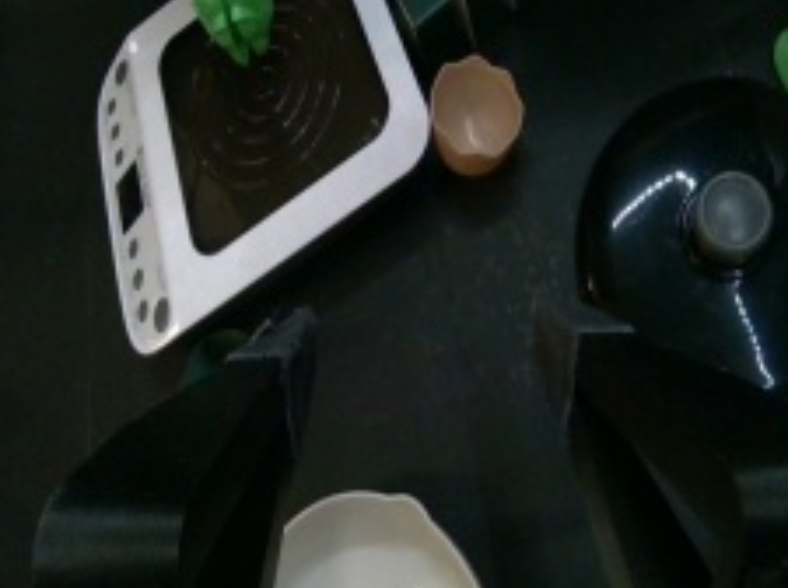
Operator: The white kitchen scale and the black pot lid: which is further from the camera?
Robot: the white kitchen scale
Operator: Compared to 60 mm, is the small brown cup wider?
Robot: no
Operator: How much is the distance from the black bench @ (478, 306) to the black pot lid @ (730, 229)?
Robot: about 104 mm
